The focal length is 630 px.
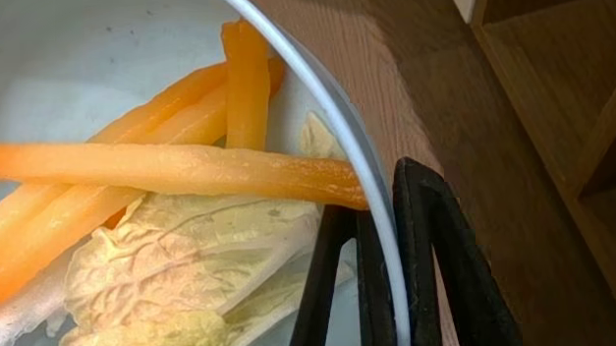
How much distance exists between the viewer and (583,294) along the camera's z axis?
1.890ft

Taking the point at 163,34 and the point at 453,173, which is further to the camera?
the point at 453,173

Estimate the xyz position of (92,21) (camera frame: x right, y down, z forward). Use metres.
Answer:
(-0.044, -0.031, 0.133)

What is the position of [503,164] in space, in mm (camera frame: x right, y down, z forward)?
(206, -8, 662)

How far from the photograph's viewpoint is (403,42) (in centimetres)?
76.9

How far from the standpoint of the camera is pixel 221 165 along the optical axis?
4.64 inches

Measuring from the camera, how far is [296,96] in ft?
0.423

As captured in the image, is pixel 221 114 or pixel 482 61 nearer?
pixel 221 114

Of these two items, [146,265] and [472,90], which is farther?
[472,90]

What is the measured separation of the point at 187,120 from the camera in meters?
0.125

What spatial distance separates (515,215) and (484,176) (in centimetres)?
5.4

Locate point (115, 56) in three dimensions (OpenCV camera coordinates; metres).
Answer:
(-0.042, -0.025, 0.141)

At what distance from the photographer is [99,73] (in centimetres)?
14.4

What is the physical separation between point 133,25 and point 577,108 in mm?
464

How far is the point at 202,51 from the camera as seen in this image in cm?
13.6

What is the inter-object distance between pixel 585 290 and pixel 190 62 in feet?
1.774

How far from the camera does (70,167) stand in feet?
0.398

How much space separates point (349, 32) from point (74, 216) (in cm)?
68.9

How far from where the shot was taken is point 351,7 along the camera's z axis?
808 millimetres

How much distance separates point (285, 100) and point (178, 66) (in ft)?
0.089
